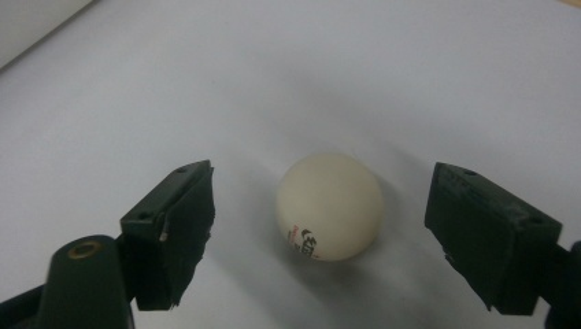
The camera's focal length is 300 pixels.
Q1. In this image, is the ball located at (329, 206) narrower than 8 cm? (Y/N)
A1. Y

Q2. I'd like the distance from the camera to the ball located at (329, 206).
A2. Approximately 9.7 cm

